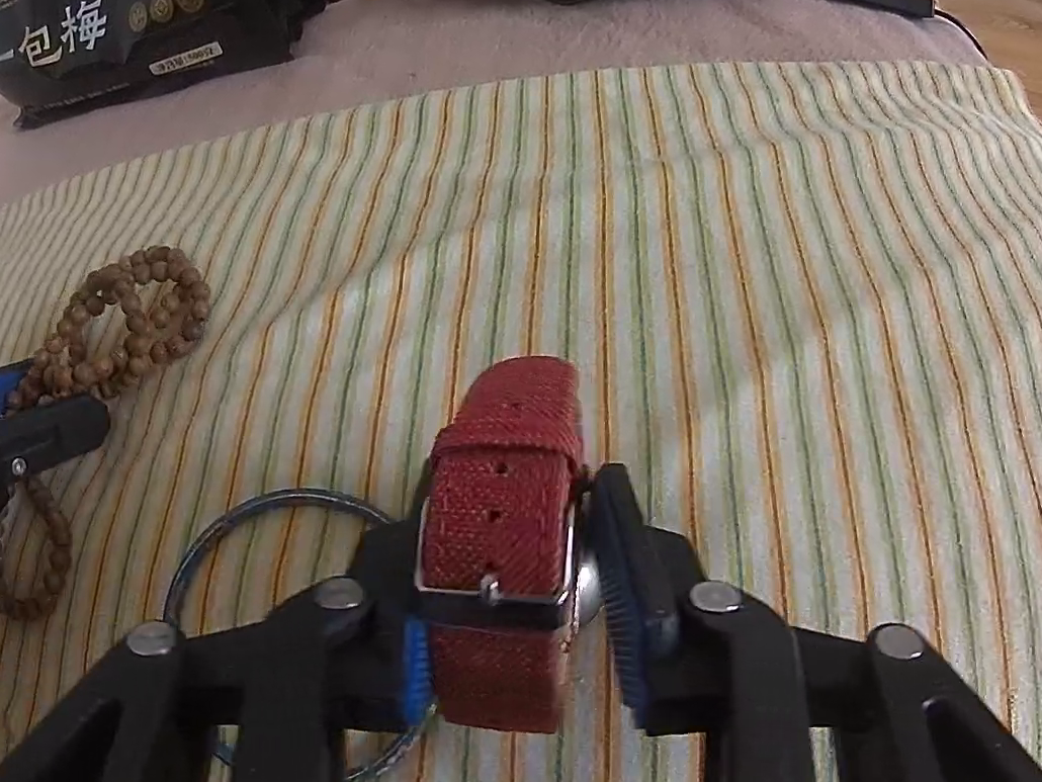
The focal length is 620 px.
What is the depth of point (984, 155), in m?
0.175
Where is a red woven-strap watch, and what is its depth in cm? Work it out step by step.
Location: (496, 567)
Edge pixels: (420, 540), (575, 545)
Size in pixels = √((575 - 420)² + (545 - 540)²) = 155 px
Physical size ≈ 2.1 cm
Depth = focal length · physical size / size in pixels = 620 · 2.1 / 155 = 8.4 cm
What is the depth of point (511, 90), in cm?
22.3
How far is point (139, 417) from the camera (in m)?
0.155
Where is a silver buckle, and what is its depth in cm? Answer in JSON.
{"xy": [461, 608], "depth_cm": 7.6}
